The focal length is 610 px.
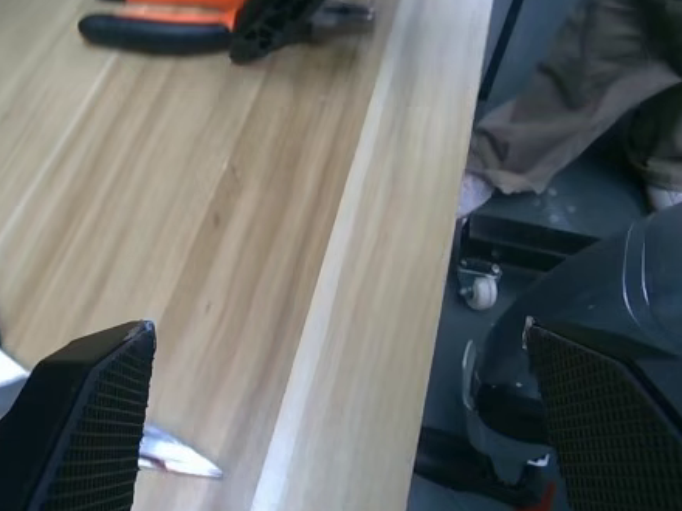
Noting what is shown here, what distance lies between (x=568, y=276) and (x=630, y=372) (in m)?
0.408

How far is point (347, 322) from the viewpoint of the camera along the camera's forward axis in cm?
25.2

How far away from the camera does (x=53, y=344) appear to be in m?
0.233

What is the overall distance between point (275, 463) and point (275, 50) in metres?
0.215

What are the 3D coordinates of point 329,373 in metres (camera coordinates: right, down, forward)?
(-0.005, 0.047, 0.240)

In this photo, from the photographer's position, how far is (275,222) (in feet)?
0.897

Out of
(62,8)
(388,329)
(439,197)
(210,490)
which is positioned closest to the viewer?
(210,490)

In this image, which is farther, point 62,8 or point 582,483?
point 62,8

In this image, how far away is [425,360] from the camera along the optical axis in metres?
0.248

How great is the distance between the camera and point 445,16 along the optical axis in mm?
360

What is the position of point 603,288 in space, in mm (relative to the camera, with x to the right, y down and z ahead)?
(176, 23, 427)

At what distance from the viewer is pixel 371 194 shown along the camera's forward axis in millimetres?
287

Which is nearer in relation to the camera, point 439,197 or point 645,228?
point 439,197

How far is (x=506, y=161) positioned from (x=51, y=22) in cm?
84.2

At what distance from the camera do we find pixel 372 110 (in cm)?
31.5

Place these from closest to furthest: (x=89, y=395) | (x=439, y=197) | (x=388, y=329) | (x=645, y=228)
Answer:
1. (x=89, y=395)
2. (x=388, y=329)
3. (x=439, y=197)
4. (x=645, y=228)

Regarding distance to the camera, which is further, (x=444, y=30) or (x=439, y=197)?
(x=444, y=30)

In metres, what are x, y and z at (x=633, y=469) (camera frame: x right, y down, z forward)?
(0.035, 0.026, 0.076)

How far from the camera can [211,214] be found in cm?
27.2

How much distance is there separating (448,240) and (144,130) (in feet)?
0.500

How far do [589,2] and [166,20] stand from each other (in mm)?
783

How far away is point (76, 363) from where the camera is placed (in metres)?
0.076

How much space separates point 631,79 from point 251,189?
31.82 inches
